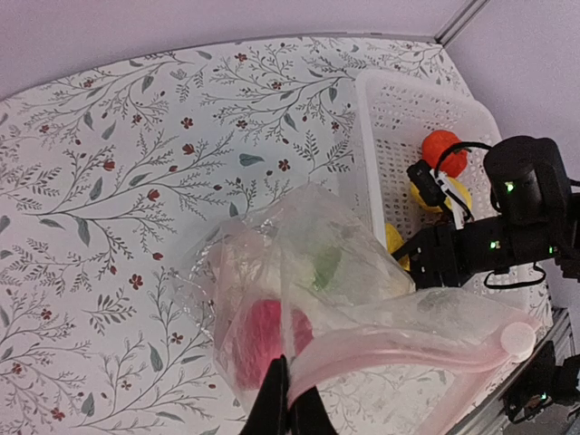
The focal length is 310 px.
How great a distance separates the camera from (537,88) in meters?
0.46

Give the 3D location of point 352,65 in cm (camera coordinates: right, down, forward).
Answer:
(11.4, -25.9, 49.1)

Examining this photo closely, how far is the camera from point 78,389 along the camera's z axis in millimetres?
264

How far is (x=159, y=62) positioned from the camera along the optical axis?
399mm

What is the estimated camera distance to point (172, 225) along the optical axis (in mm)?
347

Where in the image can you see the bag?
(325, 273)

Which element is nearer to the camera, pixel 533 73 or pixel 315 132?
pixel 315 132

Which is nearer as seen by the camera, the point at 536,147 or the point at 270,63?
the point at 536,147

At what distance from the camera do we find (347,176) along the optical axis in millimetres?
424

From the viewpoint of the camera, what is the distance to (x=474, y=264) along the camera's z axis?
273mm

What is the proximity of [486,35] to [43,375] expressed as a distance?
3.276 ft

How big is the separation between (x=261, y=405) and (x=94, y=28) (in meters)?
0.47

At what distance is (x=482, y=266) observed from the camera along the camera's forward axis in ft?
0.88

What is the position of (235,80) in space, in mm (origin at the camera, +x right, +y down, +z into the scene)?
(-76, -196, 422)

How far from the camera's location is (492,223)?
0.26m

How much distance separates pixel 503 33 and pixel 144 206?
2.519 feet

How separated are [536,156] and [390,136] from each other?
282mm

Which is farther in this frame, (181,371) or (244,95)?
(244,95)
